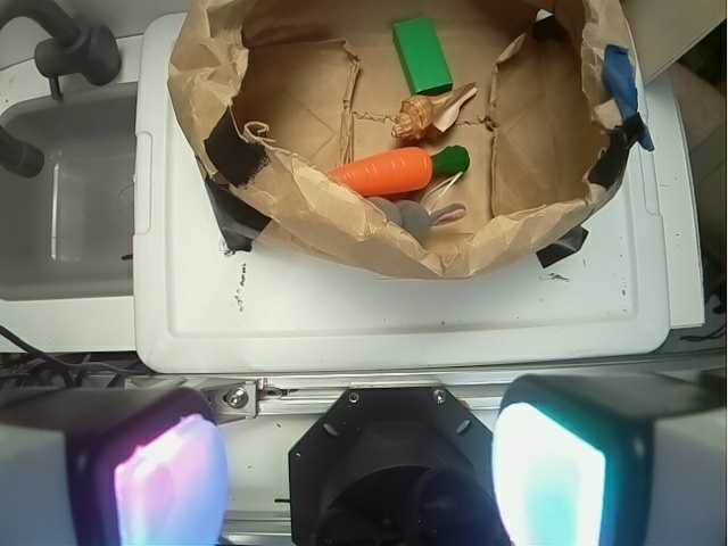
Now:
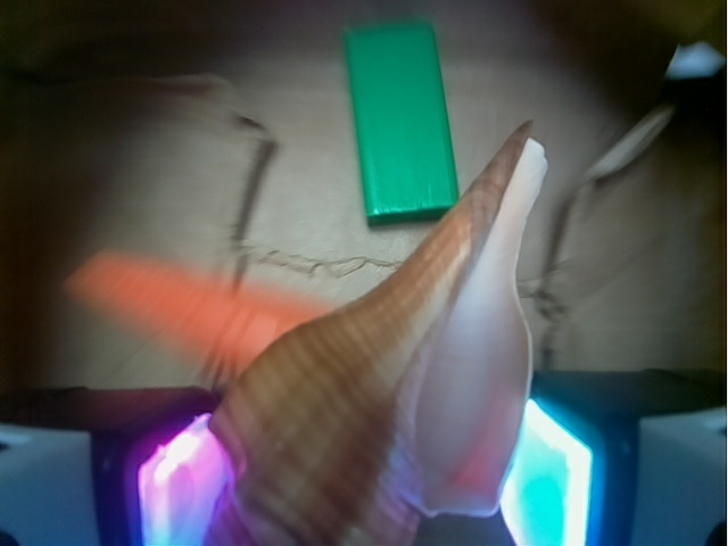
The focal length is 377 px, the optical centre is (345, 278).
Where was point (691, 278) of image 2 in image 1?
[558, 109]
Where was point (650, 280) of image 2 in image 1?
[538, 113]
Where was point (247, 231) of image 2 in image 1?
[353, 106]
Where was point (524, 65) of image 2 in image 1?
[469, 26]
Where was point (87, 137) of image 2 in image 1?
[273, 72]
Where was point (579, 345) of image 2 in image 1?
[507, 142]
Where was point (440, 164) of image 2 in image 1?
[435, 67]
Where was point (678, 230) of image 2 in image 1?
[549, 89]
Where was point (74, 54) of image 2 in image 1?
[266, 33]
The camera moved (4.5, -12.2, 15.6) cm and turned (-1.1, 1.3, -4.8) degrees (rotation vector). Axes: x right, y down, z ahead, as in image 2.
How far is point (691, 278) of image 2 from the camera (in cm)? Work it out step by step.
In image 1: (558, 109)
Lens distortion: too large to triangulate
Estimated depth: about 12.3 cm
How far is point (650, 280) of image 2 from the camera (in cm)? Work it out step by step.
In image 1: (538, 113)
Lens distortion: too large to triangulate
Estimated depth: about 12.6 cm
